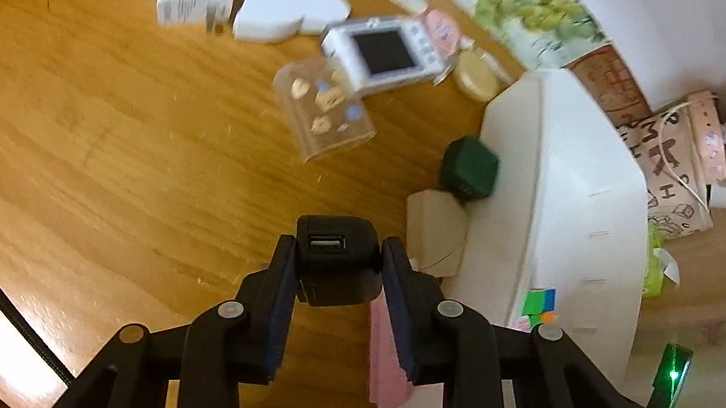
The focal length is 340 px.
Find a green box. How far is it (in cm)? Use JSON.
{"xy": [468, 169], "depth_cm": 22.2}
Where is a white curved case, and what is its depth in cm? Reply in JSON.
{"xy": [283, 6], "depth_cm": 22.2}
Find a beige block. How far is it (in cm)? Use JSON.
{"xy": [435, 232], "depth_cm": 21.7}
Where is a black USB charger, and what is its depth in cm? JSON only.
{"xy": [336, 259], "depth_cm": 11.3}
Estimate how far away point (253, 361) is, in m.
0.06
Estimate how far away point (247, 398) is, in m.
0.16
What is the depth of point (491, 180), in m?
0.23
